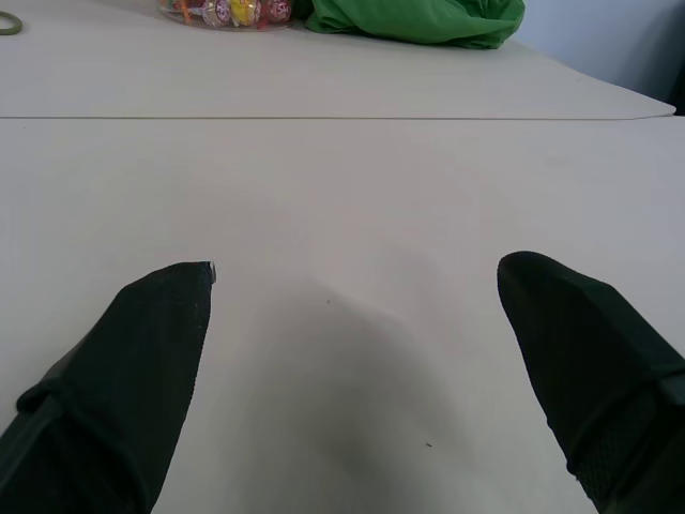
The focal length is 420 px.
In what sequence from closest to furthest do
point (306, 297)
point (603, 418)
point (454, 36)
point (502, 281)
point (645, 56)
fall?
point (603, 418)
point (502, 281)
point (306, 297)
point (454, 36)
point (645, 56)

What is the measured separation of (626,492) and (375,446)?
60mm

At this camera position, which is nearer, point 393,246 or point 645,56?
point 393,246

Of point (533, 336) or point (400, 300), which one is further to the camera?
point (400, 300)

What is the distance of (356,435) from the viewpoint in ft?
0.369

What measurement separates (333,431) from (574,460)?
5.9cm

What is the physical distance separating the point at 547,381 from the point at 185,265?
79mm

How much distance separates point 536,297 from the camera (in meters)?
0.086

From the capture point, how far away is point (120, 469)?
6.3cm

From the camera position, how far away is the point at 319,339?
0.136 m

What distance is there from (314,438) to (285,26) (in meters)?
0.566

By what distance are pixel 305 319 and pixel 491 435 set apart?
0.066 metres

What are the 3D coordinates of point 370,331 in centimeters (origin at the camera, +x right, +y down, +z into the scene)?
(1.1, 2.5, 14.2)

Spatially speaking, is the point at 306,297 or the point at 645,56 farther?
the point at 645,56

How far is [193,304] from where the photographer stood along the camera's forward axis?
8.8cm

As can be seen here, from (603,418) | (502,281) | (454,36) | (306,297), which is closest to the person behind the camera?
(603,418)

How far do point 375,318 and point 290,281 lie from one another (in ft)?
0.114

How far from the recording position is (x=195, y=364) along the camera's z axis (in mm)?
89

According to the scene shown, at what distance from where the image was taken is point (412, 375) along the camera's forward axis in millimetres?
129

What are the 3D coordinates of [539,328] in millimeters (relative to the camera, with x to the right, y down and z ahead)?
(40, 14, 83)

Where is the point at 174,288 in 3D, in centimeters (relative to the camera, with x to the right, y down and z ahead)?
(-3.1, 0.6, 8.2)

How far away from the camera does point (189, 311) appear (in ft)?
0.282

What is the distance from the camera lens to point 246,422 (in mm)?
110
